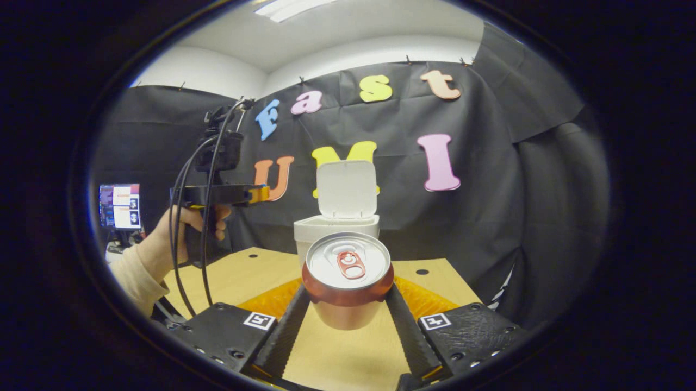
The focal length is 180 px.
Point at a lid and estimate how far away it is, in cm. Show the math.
Position in the image: (346, 178)
Endpoints: (317, 188), (376, 188)
Apparent span = 376 - 317 = 59 px
Physical span ≈ 18.4 cm
Depth = focal length · physical span / apparent span = 180 · 18.4 / 59 = 56.1 cm
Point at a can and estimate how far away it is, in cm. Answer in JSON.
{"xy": [346, 267], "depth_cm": 10.2}
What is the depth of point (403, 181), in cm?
74.3
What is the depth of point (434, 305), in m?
0.08
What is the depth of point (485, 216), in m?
0.61
